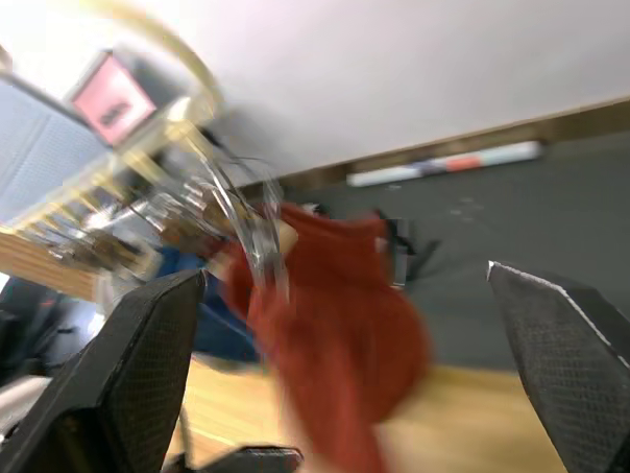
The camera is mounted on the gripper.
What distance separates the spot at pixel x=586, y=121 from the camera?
The spot at pixel x=586, y=121 sits about 90.6 cm away.
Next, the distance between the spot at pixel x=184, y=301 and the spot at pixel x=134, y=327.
It's about 2.1 cm.
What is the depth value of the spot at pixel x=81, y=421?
Depth: 5.7 cm.
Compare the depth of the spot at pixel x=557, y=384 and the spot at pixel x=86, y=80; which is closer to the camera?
The spot at pixel x=557, y=384, I think.
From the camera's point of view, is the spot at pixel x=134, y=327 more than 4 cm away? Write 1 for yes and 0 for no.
1
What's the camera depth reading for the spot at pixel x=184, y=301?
That's 8.9 cm.
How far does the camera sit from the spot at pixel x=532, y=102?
Roughly 92.9 cm from the viewpoint.
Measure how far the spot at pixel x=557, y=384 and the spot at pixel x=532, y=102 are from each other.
The distance is about 102.5 cm.
